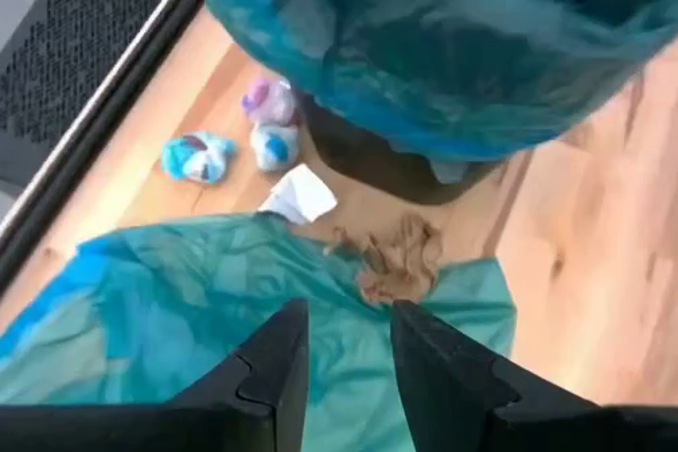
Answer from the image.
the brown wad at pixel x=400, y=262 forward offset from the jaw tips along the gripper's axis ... 221 mm
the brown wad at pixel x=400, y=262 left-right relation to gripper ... right
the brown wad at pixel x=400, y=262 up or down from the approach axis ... down
